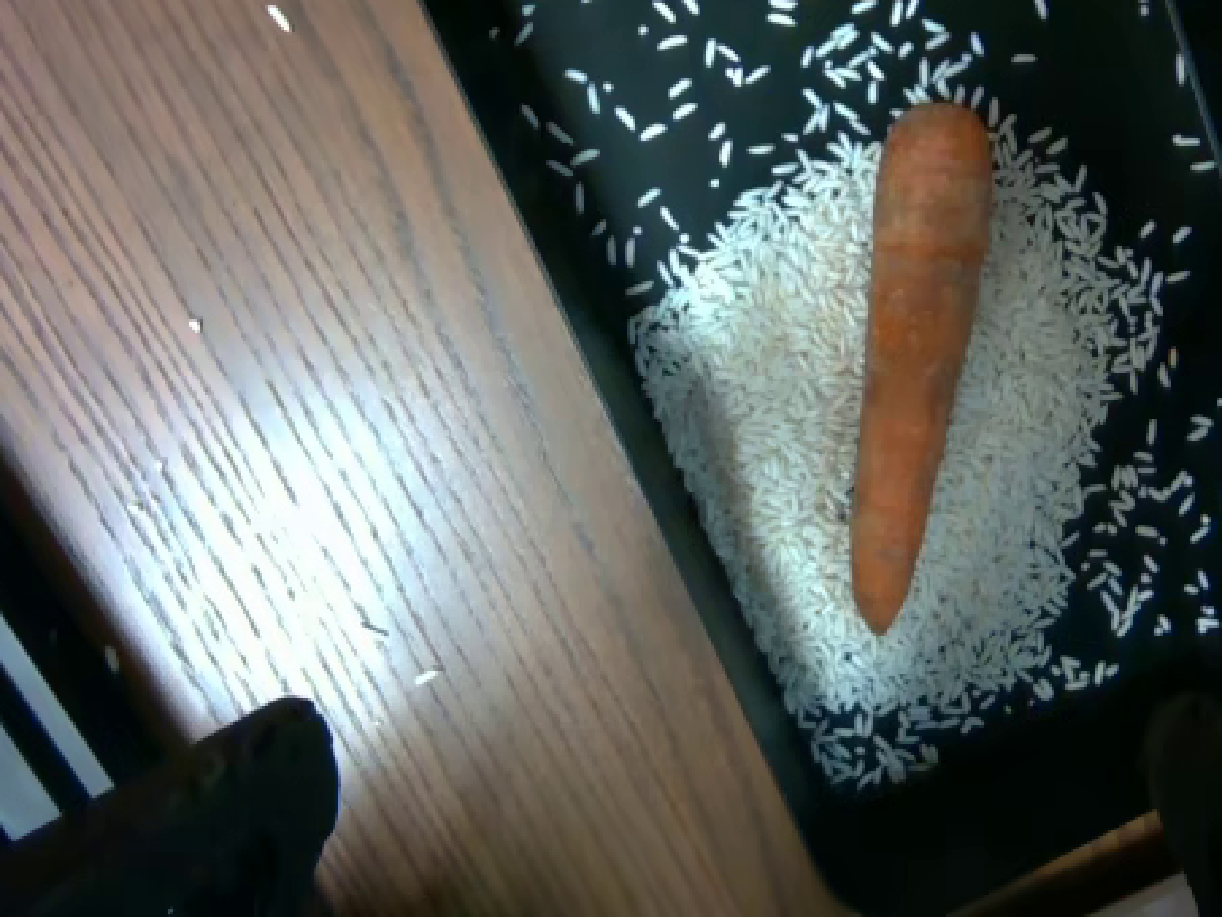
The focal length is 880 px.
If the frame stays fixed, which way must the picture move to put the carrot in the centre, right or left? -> left
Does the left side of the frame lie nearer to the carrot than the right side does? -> no
